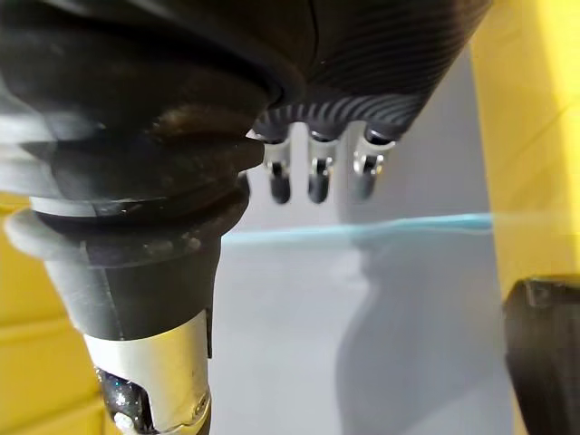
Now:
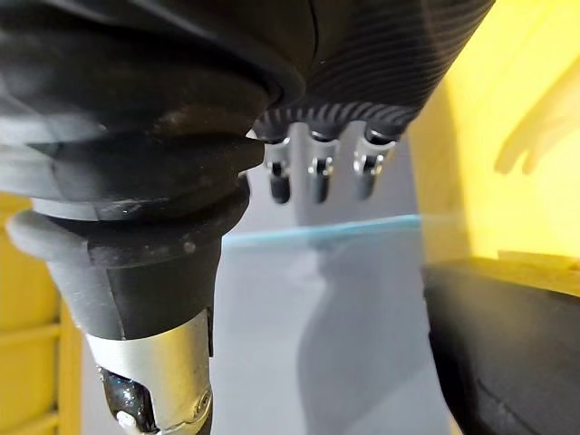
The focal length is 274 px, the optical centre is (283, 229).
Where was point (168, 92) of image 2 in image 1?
on the gripper
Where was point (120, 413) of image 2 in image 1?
on the gripper
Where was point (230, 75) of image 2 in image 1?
on the gripper
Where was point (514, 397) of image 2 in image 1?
out of view
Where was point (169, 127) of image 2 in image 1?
on the gripper
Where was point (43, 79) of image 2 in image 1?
on the gripper
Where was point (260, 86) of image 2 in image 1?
on the gripper
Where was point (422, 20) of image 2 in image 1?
on the gripper
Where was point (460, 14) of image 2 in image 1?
on the gripper
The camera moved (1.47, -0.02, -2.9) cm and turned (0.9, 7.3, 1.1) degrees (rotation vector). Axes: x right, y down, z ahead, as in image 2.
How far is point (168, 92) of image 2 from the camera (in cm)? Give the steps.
Same point in image 1: it moves with the camera, so can't triangulate
Estimated depth ~ 4.8 cm
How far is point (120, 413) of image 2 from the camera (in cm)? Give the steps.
Same point in image 1: it moves with the camera, so can't triangulate
Estimated depth ~ 8.8 cm
